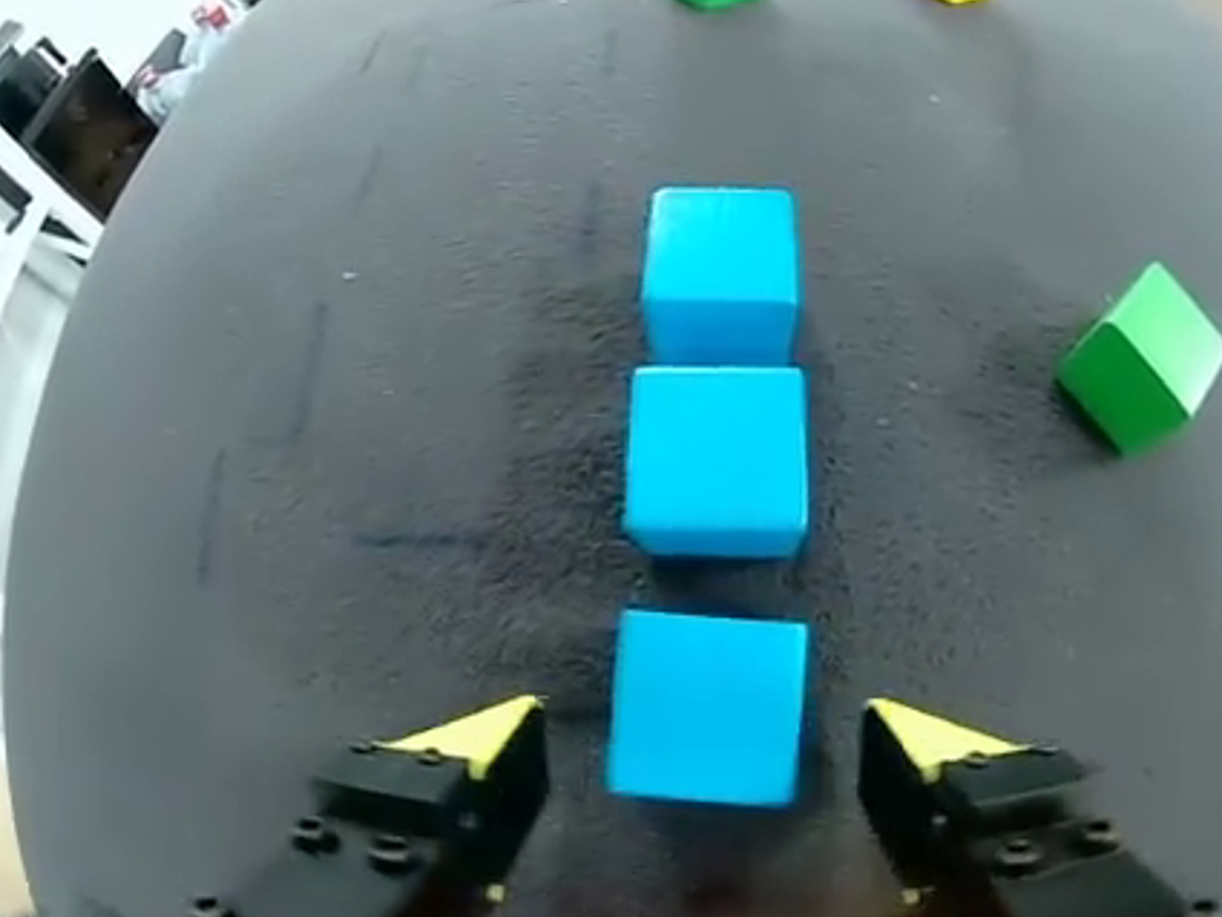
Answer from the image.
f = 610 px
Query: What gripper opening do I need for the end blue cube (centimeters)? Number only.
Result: 3.0
